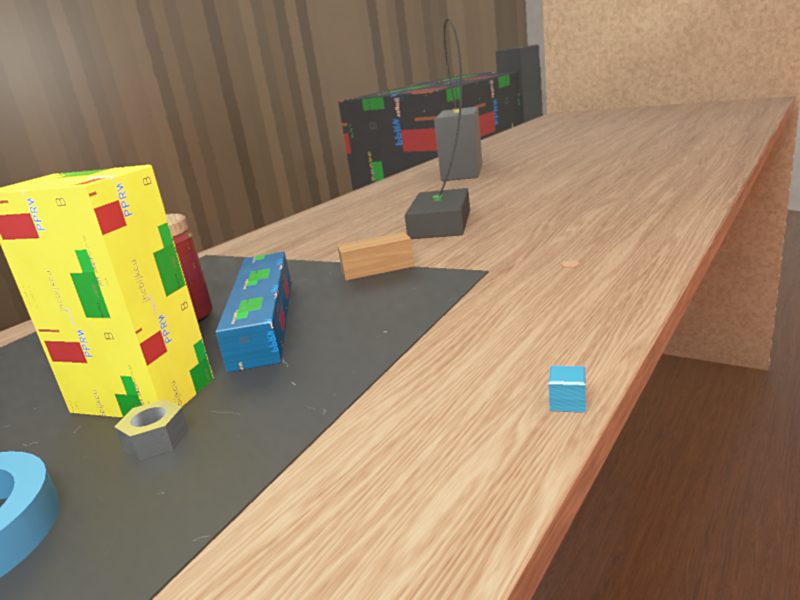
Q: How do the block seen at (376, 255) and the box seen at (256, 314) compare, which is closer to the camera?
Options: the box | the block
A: the box
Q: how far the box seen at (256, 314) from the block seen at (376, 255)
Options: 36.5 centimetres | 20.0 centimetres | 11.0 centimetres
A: 20.0 centimetres
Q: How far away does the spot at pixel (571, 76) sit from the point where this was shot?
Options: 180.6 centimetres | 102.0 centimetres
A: 180.6 centimetres
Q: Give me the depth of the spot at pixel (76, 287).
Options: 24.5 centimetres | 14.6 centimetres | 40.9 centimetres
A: 40.9 centimetres
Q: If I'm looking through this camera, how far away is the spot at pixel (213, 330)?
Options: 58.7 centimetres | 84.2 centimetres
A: 58.7 centimetres
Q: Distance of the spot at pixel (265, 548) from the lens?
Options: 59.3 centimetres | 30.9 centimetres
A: 30.9 centimetres
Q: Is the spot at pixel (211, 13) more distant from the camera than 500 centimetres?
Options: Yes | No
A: No
